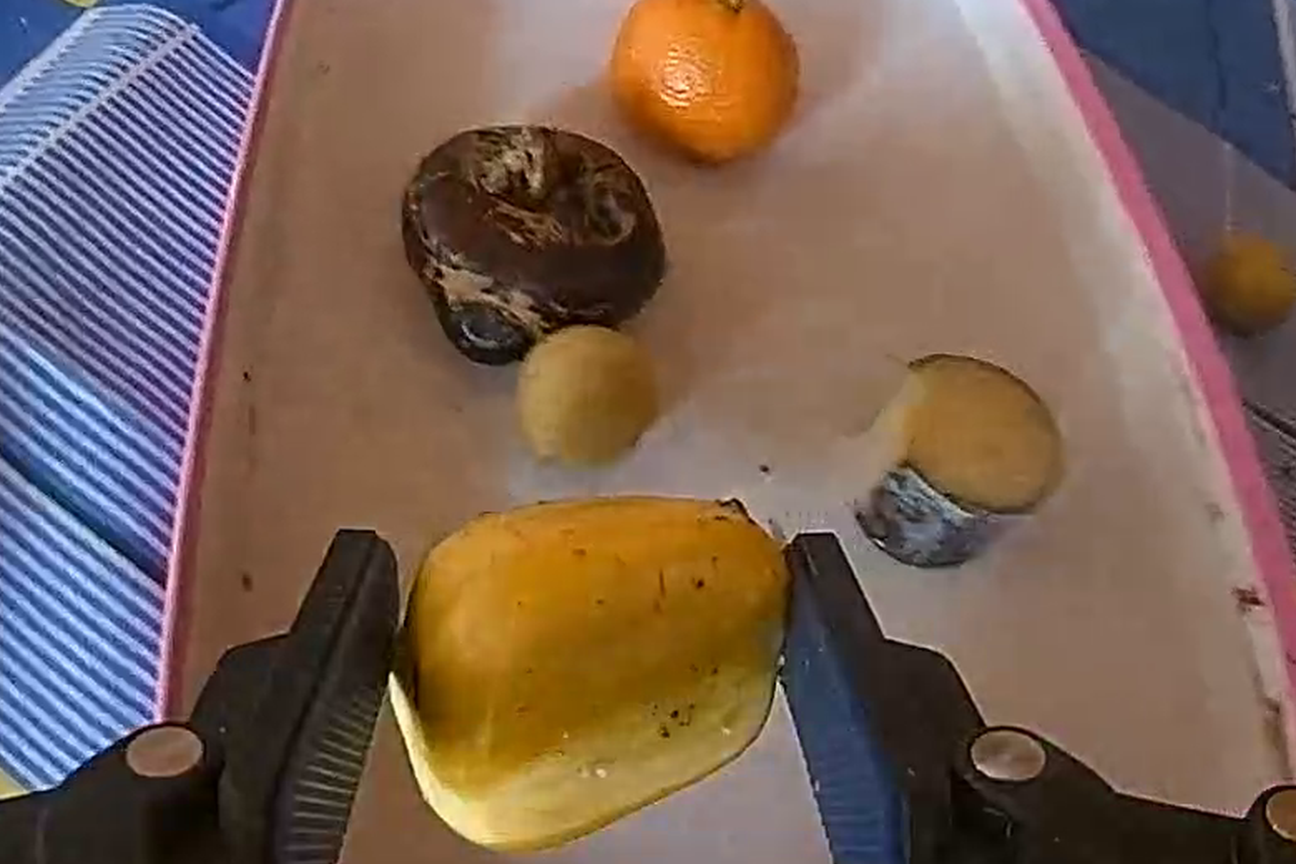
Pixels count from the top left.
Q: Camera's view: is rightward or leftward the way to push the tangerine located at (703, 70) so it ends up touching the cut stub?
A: rightward
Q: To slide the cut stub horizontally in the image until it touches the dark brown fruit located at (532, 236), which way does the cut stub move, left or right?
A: left
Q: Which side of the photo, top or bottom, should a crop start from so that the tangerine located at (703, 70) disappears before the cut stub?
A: top
